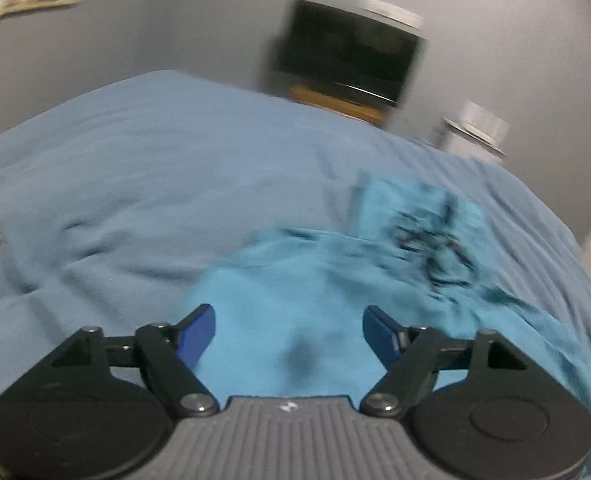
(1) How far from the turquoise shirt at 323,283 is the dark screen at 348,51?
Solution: approx 66.9 inches
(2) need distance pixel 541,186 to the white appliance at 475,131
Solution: I'd say 30.7 inches.
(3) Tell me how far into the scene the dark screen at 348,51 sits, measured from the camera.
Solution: The dark screen at 348,51 sits about 62.5 inches away.
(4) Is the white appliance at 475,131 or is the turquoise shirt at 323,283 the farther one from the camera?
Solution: The white appliance is further away.
